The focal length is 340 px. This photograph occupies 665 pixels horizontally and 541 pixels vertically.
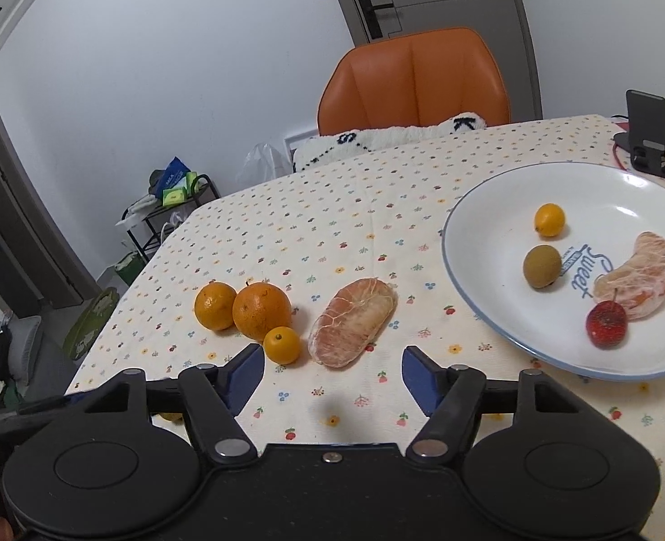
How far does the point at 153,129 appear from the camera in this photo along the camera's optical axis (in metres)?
1.665

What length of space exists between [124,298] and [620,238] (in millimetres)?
532

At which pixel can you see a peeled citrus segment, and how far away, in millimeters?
[353,322], 209 millimeters

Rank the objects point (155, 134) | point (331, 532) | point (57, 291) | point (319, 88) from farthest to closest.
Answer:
point (57, 291), point (155, 134), point (319, 88), point (331, 532)

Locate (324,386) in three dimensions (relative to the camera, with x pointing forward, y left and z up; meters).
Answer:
(0.195, 0.005, -0.070)

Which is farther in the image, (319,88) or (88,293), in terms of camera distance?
(88,293)

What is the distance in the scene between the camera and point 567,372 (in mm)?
142

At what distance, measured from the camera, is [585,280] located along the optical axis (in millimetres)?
175

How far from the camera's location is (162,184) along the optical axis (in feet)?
5.624

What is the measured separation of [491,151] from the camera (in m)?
0.368

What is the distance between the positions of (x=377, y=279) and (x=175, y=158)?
1.885 m

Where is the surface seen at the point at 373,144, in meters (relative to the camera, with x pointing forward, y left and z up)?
(0.704, -0.089, 0.277)

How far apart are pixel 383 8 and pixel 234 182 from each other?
1.257 m

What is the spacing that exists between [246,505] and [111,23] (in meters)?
2.256

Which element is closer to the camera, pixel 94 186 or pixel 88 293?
pixel 94 186

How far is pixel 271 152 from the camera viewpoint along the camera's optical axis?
152.8 cm

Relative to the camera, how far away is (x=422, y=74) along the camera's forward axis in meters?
0.673

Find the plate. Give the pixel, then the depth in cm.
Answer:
[493,189], 23.7 cm

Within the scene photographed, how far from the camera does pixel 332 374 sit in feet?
0.658
